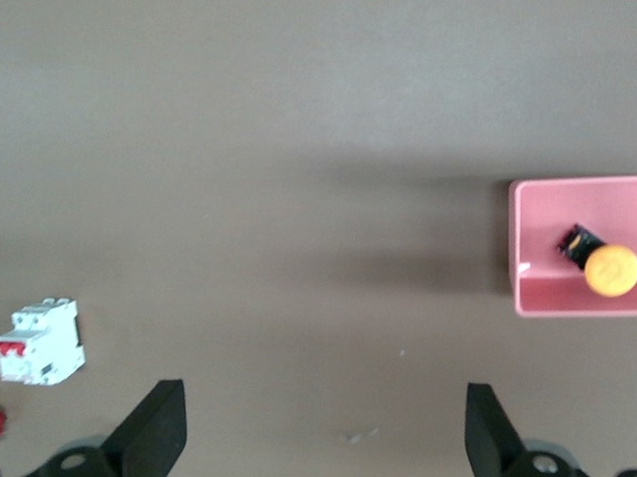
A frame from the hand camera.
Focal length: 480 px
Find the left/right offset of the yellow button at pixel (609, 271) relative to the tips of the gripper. Should be 0.20 meters right.
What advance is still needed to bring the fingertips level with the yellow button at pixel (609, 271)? Roughly 0.19 meters.
